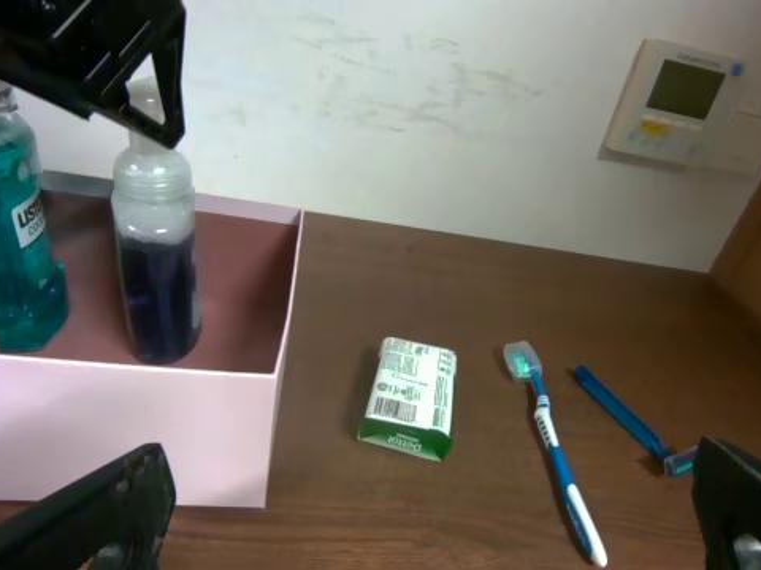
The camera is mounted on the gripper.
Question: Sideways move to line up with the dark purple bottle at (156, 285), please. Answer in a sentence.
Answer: I need to move sideways to line up with the dark purple bottle at (156, 285), and the move is 6 in left.

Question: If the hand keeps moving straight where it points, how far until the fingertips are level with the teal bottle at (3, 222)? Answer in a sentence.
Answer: The forward offset of the teal bottle at (3, 222) from the gripper's fingertips along the tool axis is 8 in.

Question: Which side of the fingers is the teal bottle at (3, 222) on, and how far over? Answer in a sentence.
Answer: The left-right offset of the teal bottle at (3, 222) with respect to the end effector is 9 in left.

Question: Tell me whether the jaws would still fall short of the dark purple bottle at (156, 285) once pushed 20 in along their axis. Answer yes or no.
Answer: No.

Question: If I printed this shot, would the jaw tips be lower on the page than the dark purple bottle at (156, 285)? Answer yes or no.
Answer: Yes.

